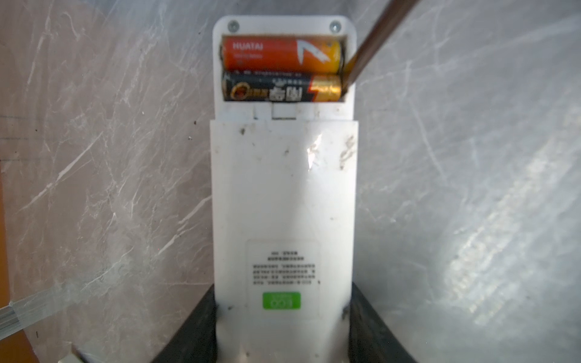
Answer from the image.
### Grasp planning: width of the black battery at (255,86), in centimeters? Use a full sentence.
The span of the black battery at (255,86) from edge to edge is 1.0 cm.

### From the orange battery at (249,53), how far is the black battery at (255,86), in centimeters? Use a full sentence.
A string stretched from the orange battery at (249,53) to the black battery at (255,86) would measure 1.1 cm.

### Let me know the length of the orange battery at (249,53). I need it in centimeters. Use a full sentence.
A ruler laid along the orange battery at (249,53) would read about 4.4 cm.

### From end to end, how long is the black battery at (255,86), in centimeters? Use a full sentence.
In the real world, the longest dimension of the black battery at (255,86) is about 4.3 cm.

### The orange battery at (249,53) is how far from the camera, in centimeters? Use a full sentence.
The orange battery at (249,53) lies at roughly 7.3 cm from the camera.

